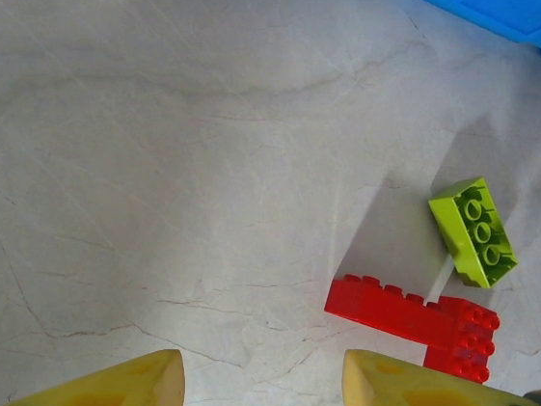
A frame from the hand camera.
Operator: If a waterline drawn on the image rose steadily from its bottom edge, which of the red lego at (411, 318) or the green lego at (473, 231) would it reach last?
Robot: the green lego
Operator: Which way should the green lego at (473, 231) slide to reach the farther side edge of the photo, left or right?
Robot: left
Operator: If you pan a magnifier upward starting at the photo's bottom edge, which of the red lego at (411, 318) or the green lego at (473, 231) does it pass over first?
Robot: the red lego
